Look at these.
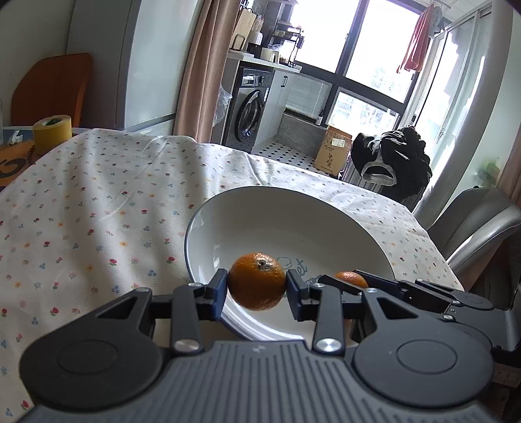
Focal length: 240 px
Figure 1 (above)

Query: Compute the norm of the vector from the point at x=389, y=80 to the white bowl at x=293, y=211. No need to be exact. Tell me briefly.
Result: Around 2647 mm.
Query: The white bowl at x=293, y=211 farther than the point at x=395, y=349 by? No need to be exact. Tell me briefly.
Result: Estimated 234 mm.
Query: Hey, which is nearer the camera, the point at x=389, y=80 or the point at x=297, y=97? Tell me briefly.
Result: I'd say the point at x=389, y=80.
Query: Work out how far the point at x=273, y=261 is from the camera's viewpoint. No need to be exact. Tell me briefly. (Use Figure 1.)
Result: Maybe 142 mm.
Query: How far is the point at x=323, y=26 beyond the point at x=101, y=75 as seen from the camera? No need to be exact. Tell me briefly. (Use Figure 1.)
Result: Around 1335 mm, I think.
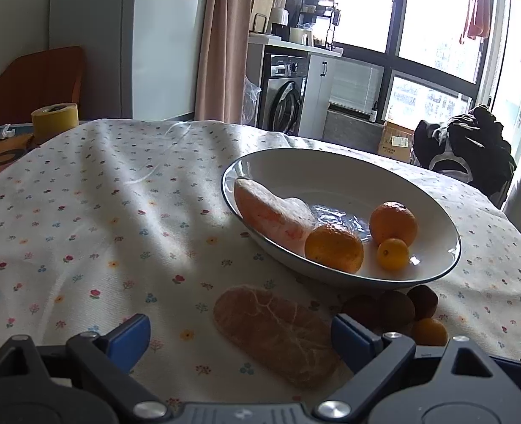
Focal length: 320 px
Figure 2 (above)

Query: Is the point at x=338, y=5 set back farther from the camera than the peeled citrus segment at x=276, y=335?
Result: Yes
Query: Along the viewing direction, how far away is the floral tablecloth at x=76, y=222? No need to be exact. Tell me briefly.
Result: I'd estimate 233 mm.
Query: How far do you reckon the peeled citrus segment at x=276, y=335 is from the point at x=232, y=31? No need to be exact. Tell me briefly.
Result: About 1247 mm apart.
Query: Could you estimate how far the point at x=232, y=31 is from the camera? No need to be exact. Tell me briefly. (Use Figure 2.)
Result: It's 1109 mm away.
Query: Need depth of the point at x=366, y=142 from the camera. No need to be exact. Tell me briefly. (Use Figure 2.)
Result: The depth is 2639 mm.
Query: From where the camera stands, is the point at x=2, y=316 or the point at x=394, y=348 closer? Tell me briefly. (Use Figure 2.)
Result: The point at x=394, y=348 sits closer.
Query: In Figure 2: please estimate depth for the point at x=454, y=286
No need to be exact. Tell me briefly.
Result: Around 231 mm.
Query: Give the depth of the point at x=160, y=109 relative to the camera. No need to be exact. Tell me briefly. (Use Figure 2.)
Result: I'd estimate 1026 mm.
